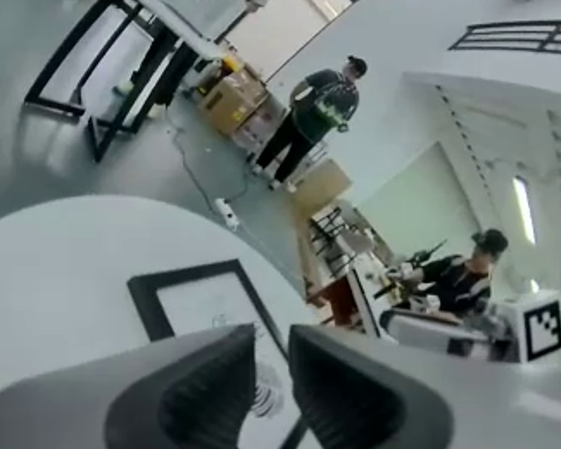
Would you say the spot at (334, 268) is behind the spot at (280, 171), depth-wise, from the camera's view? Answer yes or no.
yes
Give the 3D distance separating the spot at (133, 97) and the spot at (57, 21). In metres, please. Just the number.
1.68
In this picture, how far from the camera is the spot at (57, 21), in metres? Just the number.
1.34
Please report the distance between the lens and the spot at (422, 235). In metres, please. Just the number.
4.82
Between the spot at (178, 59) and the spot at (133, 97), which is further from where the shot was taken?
spot at (178, 59)
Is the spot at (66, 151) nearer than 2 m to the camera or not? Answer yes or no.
yes
